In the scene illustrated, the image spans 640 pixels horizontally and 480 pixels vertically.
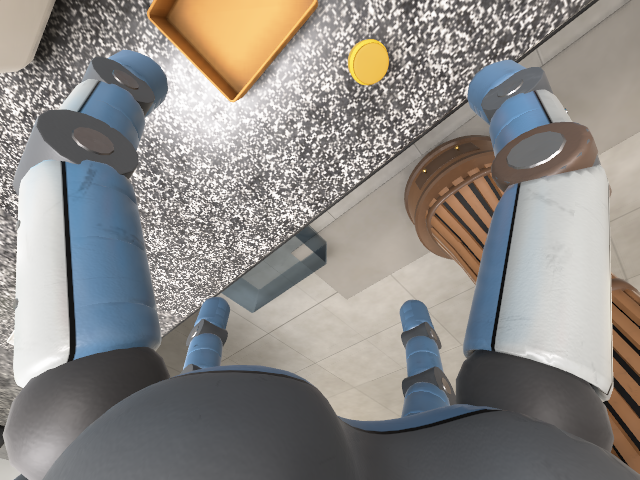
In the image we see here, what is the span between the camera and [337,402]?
3.088m

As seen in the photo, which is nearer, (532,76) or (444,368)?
(532,76)

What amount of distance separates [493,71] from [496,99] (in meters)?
0.021

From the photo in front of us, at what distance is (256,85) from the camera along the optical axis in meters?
0.496

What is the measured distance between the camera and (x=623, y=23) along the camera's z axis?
43.56 inches

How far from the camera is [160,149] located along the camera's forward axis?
1.870 ft

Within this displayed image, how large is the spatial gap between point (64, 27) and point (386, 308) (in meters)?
2.142

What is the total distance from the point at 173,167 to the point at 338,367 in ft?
8.384

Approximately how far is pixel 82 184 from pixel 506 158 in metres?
0.109

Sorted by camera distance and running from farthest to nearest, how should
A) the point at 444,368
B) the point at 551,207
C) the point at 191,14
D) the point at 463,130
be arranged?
the point at 444,368
the point at 463,130
the point at 191,14
the point at 551,207

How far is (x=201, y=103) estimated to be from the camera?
516mm

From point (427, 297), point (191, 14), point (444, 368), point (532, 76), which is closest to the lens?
point (532, 76)

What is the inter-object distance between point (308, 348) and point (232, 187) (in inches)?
86.36

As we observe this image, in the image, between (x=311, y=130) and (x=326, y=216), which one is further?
(x=326, y=216)

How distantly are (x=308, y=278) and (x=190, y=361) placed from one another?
6.064 ft

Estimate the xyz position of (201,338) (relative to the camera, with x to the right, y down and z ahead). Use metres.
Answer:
(-0.077, 0.064, 0.177)

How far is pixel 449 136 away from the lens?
1.381 metres

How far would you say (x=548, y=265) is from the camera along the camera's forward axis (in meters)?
0.054

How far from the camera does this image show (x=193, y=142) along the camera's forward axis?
0.559 meters

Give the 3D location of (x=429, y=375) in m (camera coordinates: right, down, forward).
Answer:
(0.061, 0.075, 0.152)

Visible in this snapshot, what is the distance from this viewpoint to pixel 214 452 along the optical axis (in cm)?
2.6

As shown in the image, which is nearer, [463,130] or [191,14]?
[191,14]

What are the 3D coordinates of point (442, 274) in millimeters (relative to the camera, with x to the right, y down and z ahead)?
(865, 243, 1931)
